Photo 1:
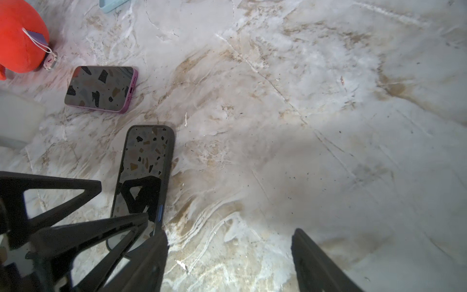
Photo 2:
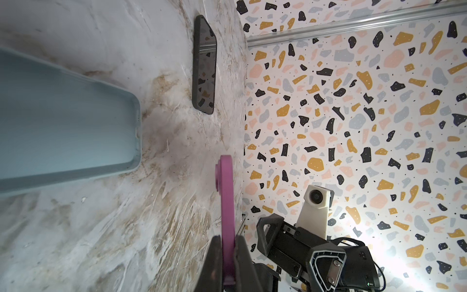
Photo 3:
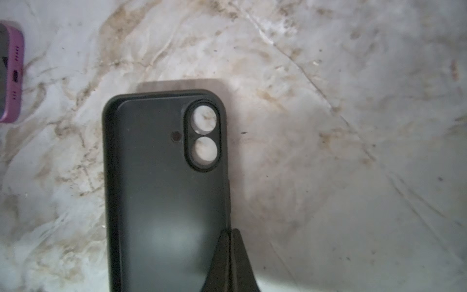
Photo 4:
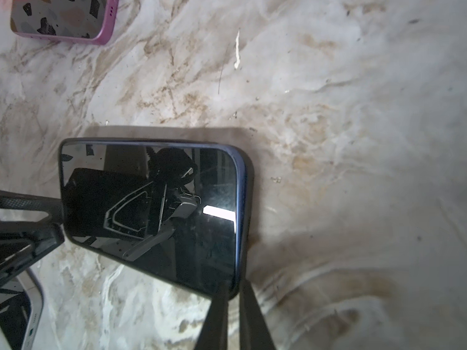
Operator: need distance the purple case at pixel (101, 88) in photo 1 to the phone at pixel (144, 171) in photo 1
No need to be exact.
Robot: Roughly 7 in.
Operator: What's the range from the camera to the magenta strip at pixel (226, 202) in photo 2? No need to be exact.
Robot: Roughly 4 in.
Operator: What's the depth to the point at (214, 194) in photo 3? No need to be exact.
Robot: Roughly 4 in.
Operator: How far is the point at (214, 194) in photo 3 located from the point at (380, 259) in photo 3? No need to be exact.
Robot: Roughly 4 in.
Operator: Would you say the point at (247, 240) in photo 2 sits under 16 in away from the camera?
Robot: Nope.
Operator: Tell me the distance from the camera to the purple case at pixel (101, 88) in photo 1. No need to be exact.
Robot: Roughly 10 in.
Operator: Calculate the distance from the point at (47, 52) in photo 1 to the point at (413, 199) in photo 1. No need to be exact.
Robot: Roughly 25 in.
